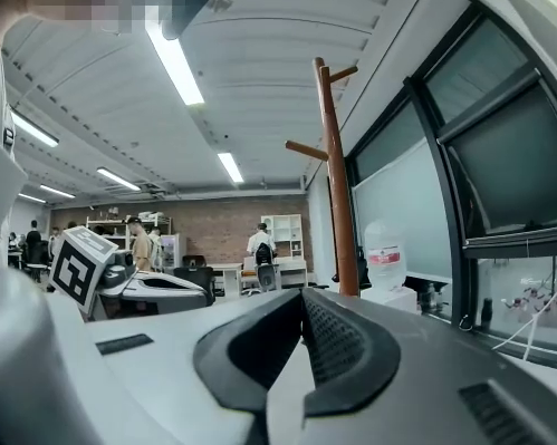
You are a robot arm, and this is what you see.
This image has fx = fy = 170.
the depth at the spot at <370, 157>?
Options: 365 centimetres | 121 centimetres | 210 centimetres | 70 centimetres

210 centimetres

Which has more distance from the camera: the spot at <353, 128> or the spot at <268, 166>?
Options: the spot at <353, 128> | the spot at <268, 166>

the spot at <268, 166>

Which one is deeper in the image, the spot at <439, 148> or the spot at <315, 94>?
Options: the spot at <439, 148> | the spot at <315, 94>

the spot at <315, 94>

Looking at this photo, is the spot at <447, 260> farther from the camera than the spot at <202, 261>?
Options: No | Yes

No

